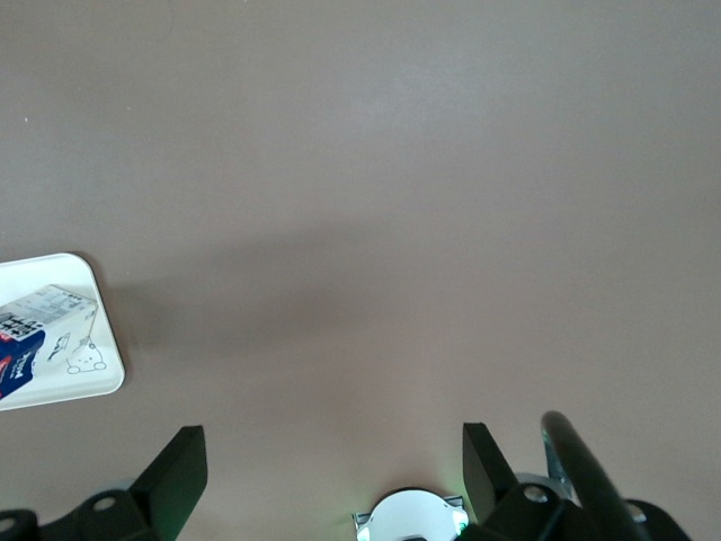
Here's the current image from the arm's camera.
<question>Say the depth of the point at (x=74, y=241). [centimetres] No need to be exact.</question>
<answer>The depth is 60 centimetres.</answer>
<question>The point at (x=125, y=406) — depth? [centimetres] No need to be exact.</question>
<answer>Somewhere near 67 centimetres.</answer>
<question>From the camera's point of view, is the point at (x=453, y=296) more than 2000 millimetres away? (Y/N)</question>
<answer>N</answer>
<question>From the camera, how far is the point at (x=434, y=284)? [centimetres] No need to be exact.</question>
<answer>Maybe 63 centimetres.</answer>
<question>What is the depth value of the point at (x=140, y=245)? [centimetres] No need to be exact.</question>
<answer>The camera is 61 centimetres from the point at (x=140, y=245).</answer>
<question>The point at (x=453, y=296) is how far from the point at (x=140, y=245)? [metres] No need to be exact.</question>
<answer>It comes to 0.45 metres.</answer>
